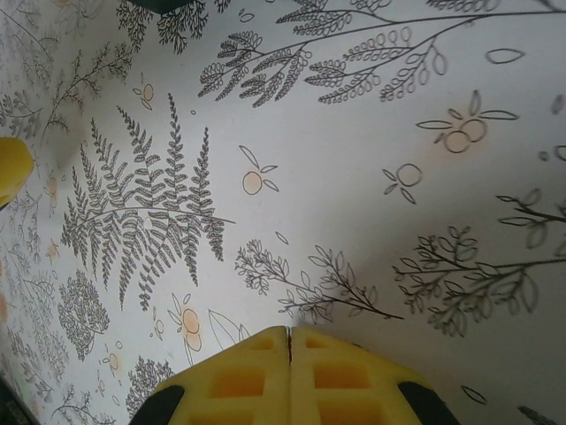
Input: distance from camera to pixel 463,186? A rough figure will do.
Output: 0.08 m
Input: Which is at a greater distance from the camera, pixel 519,317 or pixel 105,297?
Output: Pixel 105,297
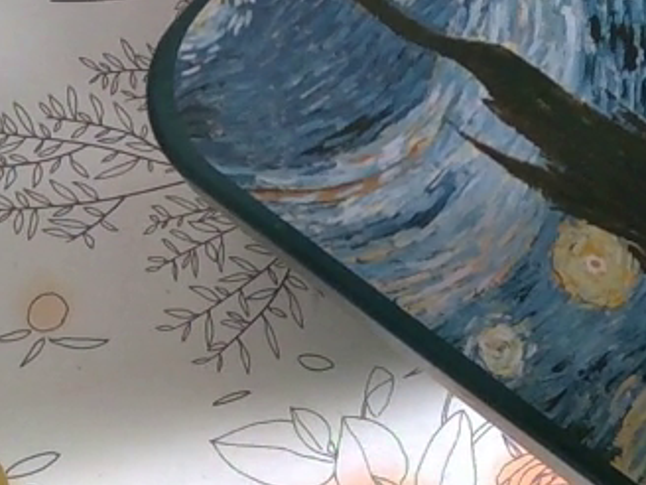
Input: distance from camera to pixel 641,452? A rough figure will do.
Output: 0.09 m
Input: Which is at a greater distance from the camera, pixel 615,117 or pixel 432,426?
Output: Pixel 432,426
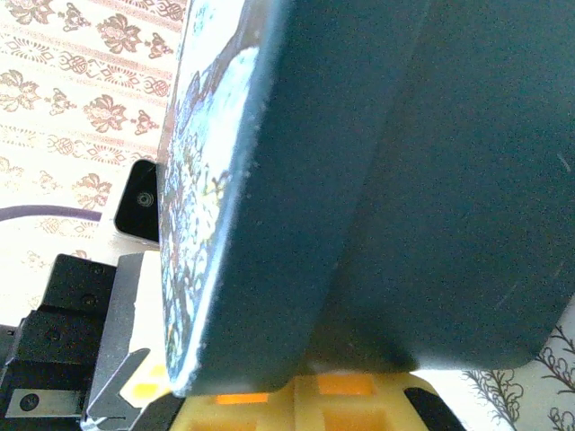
Input: distance from camera to pixel 59,107? A rough figure will do.
Output: 0.59 m
Input: Which is at a greater distance from the camera, pixel 275,244 or pixel 495,348?
Output: Pixel 495,348
